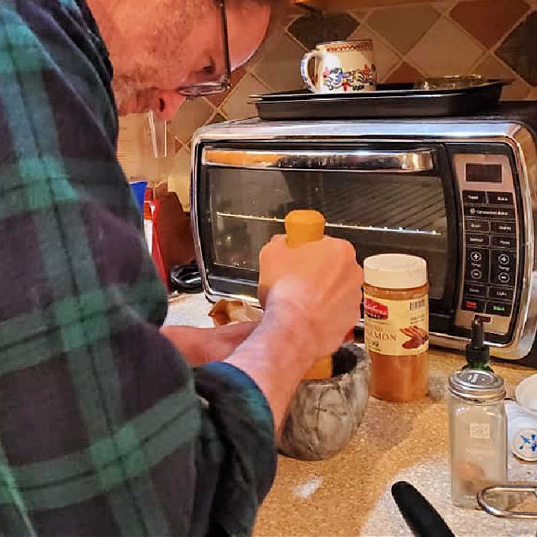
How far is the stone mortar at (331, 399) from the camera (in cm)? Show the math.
Edge pixels: (357, 344), (305, 461)
True size ≈ 13.2 cm
Apparent size = sqrt((357 - 305)^2 + (461 - 344)^2) = 128 px
Focal length ≈ 710 px
Depth = focal length * true size / apparent size = 710 * 13.2 / 128 = 73.2 cm
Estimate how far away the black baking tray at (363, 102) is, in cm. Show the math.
Edge pixels: (255, 110), (502, 95)
True size ≈ 34.1 cm
Apparent size = sqrt((502 - 255)^2 + (110 - 95)^2) = 247 px
Depth = focal length * true size / apparent size = 710 * 34.1 / 247 = 98.0 cm
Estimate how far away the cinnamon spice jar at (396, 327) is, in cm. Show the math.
Edge pixels: (397, 253), (397, 403)
True size ≈ 18.0 cm
Apparent size = 403 - 253 = 150 px
Depth = focal length * true size / apparent size = 710 * 18.0 / 150 = 85.2 cm
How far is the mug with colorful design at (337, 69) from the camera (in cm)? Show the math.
Edge pixels: (299, 66), (374, 66)
True size ≈ 11.5 cm
Apparent size = 374 - 299 = 75 px
Depth = focal length * true size / apparent size = 710 * 11.5 / 75 = 108.9 cm
